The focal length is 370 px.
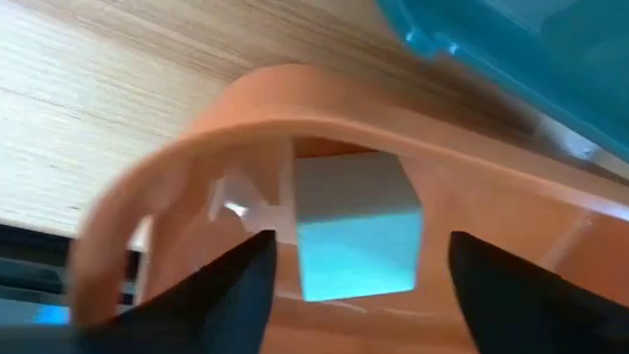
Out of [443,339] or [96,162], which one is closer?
[96,162]

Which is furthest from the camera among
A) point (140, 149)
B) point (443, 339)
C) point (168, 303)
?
point (443, 339)

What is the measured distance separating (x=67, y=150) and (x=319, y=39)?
0.08m

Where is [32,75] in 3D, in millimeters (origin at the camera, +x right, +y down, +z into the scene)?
(-70, -25, 95)

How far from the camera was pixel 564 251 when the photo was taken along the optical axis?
0.407ft

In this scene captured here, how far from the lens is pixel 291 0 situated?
0.09 meters

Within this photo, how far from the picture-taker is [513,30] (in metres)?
0.09

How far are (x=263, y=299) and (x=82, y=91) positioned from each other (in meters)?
0.07

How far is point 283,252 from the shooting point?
116 mm

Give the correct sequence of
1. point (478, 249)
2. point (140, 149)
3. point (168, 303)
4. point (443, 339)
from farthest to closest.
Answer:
point (443, 339)
point (140, 149)
point (478, 249)
point (168, 303)

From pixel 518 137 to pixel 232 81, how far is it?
0.09 m

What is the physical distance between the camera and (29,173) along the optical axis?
10.9 cm

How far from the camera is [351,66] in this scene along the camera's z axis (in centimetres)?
9.7

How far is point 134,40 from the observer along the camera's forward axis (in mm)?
91

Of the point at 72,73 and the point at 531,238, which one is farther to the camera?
the point at 531,238

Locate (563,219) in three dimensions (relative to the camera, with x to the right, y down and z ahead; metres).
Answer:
(0.083, 0.014, 0.118)

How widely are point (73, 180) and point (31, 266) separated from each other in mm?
33

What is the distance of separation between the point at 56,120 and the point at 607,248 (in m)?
0.17

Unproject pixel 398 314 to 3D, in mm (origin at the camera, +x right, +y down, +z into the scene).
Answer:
(33, 53, 141)

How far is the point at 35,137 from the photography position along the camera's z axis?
0.340ft

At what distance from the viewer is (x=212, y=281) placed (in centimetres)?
6.9

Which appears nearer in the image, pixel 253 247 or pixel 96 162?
pixel 253 247

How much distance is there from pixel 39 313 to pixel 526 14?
176 mm
